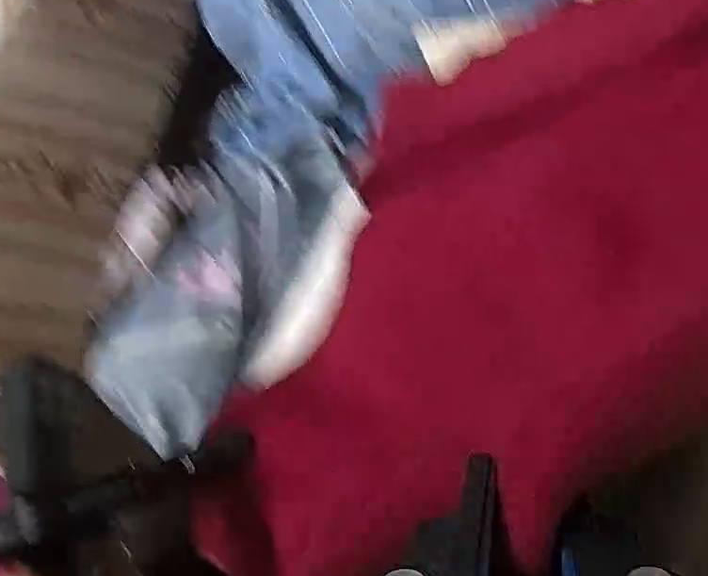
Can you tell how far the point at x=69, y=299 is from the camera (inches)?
28.3 inches
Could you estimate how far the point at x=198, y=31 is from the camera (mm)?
848 millimetres
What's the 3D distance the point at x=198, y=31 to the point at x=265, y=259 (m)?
0.431 metres
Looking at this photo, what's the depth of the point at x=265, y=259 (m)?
0.695 metres
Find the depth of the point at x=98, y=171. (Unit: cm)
75.1 centimetres
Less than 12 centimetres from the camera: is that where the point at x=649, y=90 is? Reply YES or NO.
NO
